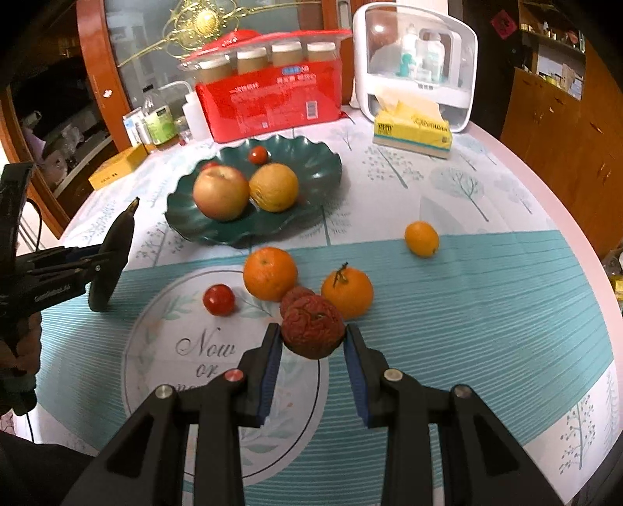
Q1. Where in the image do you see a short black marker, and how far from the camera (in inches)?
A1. This image doesn't seem to have a short black marker in it.

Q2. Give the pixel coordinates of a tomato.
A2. column 219, row 299

